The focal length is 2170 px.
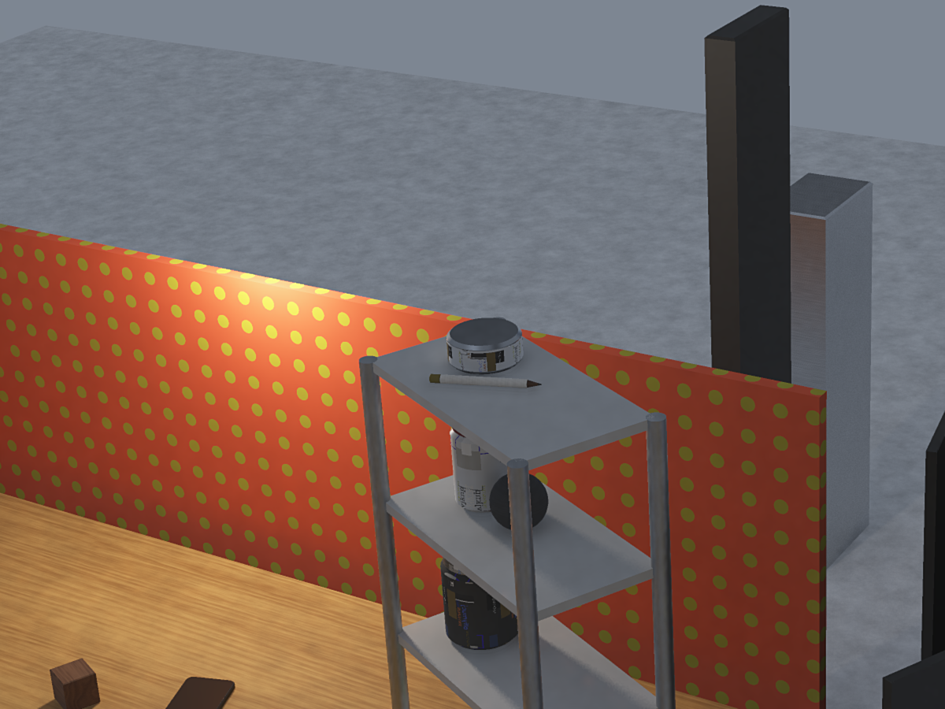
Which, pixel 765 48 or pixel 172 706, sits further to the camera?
pixel 765 48

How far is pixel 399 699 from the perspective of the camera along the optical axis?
2.645 m

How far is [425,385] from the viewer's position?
2396mm

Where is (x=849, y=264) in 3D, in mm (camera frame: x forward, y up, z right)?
(4304, 179, 747)

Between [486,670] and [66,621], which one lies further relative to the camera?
[66,621]

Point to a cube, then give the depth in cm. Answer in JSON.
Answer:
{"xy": [75, 684], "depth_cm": 283.7}

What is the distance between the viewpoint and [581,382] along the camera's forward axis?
93.56 inches

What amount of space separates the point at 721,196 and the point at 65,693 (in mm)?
1306

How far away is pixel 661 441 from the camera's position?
228.8cm

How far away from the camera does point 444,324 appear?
113.01 inches

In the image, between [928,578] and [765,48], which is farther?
[765,48]

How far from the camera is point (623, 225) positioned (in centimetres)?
635.8

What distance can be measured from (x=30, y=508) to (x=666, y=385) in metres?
1.167

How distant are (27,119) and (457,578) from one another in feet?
18.012

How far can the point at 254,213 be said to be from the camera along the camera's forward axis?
6.652 m

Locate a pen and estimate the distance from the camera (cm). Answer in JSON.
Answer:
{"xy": [482, 380], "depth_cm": 237.9}

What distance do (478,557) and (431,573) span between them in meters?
0.669

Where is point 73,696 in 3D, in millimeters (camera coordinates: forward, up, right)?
(2841, -447, -522)

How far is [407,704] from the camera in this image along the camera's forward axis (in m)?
2.654
